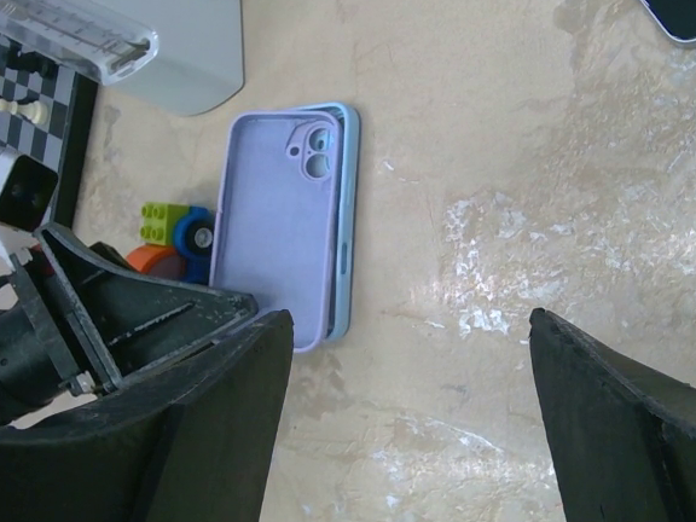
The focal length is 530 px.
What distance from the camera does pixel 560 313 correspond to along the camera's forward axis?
0.247 meters

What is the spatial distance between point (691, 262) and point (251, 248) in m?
0.275

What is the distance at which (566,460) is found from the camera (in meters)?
0.110

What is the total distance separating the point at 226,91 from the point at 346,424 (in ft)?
0.855

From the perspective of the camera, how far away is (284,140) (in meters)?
0.366

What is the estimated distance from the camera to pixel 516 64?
0.863 feet

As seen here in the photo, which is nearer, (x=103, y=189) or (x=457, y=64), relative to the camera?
(x=457, y=64)

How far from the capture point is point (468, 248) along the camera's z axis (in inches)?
11.05

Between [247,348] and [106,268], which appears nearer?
[247,348]

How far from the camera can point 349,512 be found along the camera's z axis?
0.335 meters

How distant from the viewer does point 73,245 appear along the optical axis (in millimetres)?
306

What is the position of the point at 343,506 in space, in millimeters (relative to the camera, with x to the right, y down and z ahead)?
(-2, 157, 338)

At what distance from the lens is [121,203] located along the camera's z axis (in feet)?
1.731

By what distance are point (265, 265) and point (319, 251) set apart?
4.9 centimetres

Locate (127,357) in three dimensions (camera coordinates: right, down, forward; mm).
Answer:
(-120, 53, 304)

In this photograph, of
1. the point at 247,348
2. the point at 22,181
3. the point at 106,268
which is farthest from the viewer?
the point at 22,181

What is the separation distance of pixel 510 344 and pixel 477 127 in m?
0.118

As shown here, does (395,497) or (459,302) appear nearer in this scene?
(459,302)

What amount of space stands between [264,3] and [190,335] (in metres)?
0.250

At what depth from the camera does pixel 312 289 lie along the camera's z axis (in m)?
0.349

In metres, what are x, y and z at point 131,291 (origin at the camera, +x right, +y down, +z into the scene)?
(-0.120, 0.017, 0.310)

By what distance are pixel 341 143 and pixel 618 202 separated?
17.0cm

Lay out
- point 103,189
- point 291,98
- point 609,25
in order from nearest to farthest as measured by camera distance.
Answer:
1. point 609,25
2. point 291,98
3. point 103,189
